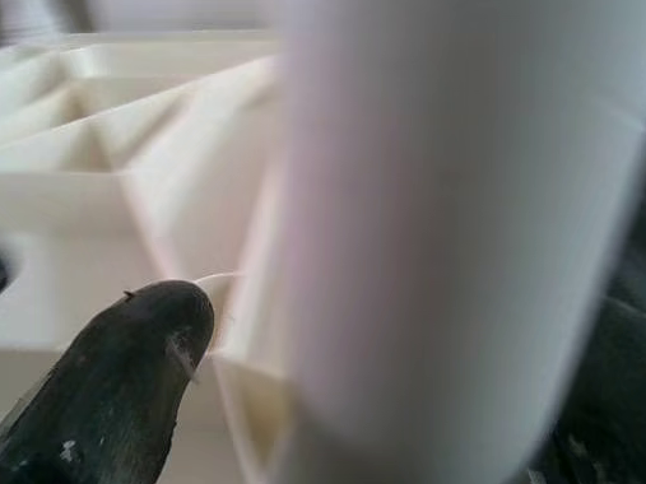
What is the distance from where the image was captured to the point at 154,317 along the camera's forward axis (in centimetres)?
7.7

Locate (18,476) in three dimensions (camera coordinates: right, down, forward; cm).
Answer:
(-3.2, 2.5, 5.3)

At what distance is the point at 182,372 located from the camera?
0.261 ft

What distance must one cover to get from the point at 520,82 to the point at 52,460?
0.203 feet

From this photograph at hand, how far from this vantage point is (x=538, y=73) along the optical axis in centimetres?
4.8

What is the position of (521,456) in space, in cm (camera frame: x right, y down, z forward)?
(2.4, 2.6, 6.2)

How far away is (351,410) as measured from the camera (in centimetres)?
6.1

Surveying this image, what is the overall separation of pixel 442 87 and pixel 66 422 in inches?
2.14

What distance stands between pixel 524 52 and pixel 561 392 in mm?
41

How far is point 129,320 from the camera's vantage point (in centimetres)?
7.4

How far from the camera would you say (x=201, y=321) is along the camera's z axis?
0.296 ft

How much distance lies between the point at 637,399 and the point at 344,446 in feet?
0.11

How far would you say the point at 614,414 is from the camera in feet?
0.20

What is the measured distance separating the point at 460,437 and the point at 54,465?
0.148 feet

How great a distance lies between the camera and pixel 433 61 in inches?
1.92

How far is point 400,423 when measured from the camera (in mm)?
59

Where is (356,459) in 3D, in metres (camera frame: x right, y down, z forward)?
(0.004, 0.026, 0.062)
